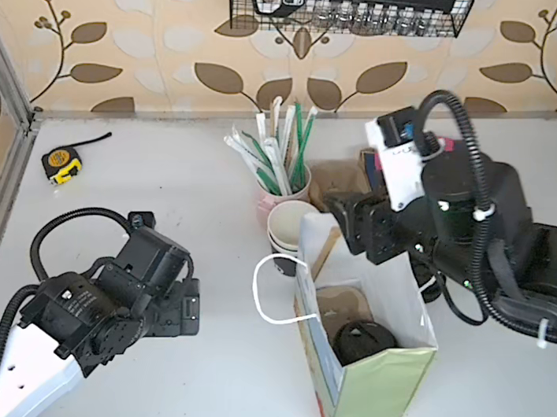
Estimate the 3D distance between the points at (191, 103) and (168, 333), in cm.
64.9
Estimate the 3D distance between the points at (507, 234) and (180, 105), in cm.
91.1
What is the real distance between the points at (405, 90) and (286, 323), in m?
0.711
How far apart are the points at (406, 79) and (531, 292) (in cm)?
81.9
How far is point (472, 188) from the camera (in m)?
0.429
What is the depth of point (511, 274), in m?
0.447
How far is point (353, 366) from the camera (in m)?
0.630
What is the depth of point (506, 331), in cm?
44.4
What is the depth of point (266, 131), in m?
0.975
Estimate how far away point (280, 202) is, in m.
0.945
